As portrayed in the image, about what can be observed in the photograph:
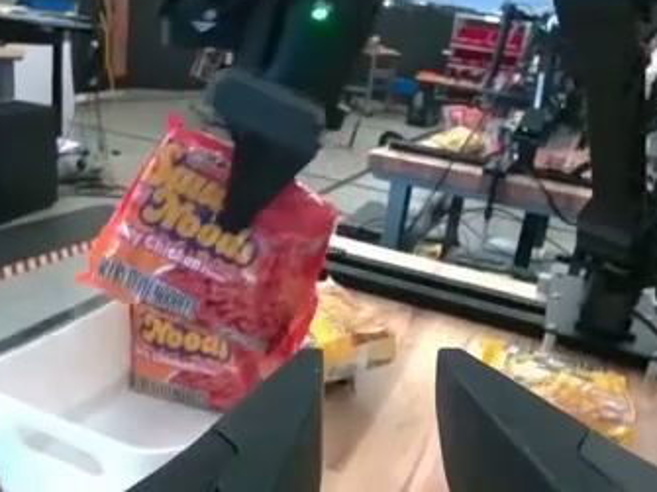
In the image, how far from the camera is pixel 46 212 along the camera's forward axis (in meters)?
3.68

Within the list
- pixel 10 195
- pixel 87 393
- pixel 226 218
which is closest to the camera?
pixel 226 218

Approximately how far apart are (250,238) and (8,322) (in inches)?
90.56

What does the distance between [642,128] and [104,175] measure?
4.38m

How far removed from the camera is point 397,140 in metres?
1.98

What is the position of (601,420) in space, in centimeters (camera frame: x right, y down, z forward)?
(22.0, 14.1, 50.6)

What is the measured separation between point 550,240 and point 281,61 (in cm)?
322.5

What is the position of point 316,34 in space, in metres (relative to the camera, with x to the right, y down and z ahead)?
(-0.006, -0.111, 0.338)

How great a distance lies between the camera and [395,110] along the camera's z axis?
572.5cm

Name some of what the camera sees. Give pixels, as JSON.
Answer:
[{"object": "tub", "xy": [73, 420]}]

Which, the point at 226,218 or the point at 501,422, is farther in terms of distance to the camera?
the point at 226,218

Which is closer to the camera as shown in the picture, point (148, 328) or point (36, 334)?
point (148, 328)

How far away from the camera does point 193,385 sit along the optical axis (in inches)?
18.47

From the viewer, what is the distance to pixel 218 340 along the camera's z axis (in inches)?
17.46

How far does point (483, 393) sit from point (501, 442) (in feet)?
0.04

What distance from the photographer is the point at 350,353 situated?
50.7cm

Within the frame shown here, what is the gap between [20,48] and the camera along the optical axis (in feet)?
12.46

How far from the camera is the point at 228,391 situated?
46.0 centimetres
